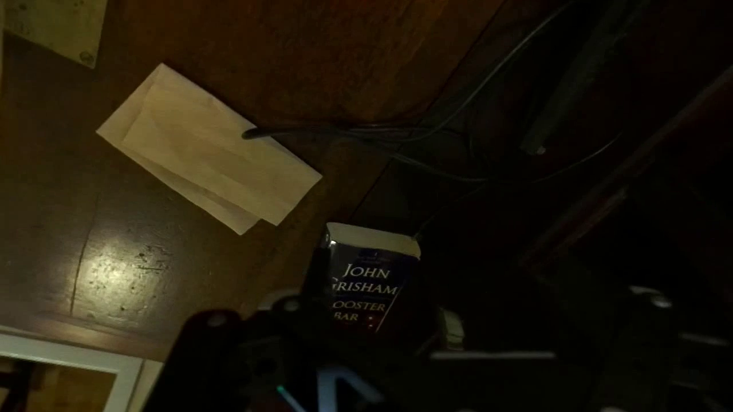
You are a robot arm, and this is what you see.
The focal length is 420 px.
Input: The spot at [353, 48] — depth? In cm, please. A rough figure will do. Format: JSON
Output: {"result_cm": 35}
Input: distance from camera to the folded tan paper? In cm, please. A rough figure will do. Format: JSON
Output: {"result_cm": 40}
